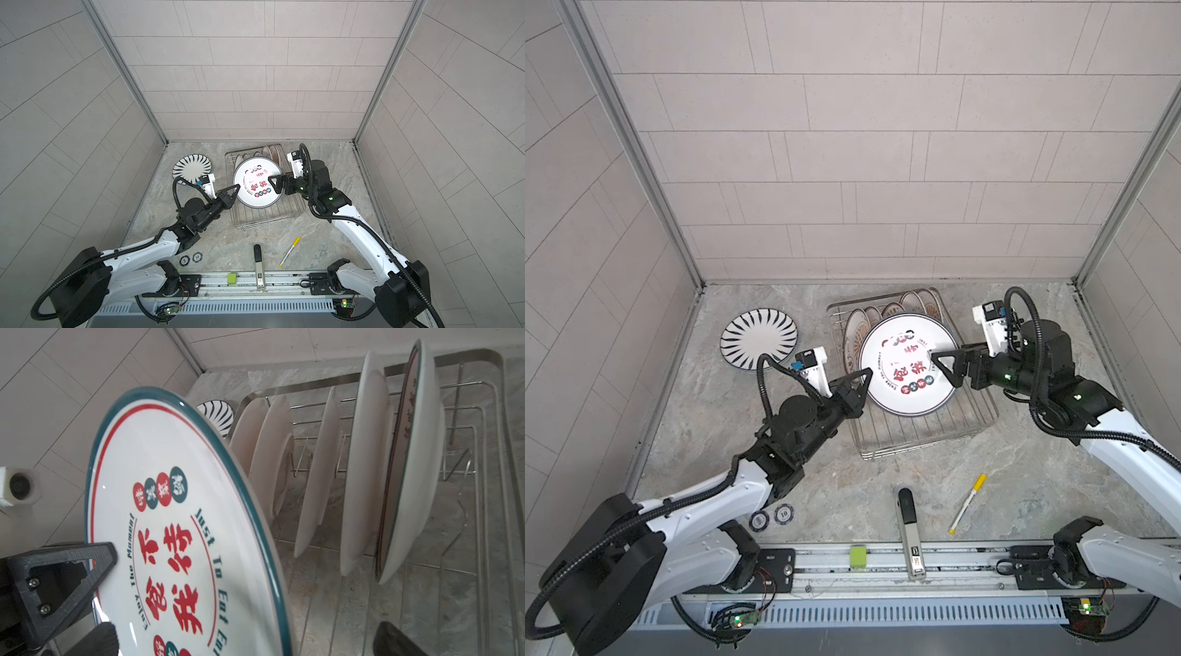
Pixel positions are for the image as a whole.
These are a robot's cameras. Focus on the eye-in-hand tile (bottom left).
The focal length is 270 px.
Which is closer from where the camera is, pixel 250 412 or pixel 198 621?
pixel 198 621

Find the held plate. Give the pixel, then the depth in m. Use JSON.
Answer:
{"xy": [180, 537], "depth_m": 0.138}

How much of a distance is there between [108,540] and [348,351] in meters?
0.55

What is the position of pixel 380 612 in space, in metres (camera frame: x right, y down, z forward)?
(0.127, 0.124, 0.309)

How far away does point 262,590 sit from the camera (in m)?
0.09

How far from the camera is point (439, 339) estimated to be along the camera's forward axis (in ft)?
1.50

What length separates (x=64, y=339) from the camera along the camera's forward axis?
0.56m

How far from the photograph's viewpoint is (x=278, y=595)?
7.8 cm

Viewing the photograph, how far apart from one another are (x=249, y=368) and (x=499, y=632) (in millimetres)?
651

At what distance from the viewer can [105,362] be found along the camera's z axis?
0.64m

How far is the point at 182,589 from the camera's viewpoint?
142 mm

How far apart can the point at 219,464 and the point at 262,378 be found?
0.60 meters

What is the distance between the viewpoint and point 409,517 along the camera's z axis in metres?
0.18

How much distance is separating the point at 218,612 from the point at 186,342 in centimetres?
82.8

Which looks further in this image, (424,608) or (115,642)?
(424,608)

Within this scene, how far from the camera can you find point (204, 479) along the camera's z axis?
4.47 inches

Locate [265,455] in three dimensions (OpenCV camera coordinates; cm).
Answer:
(0.1, -3.4, 26.7)

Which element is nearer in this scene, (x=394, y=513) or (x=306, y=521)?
(x=394, y=513)
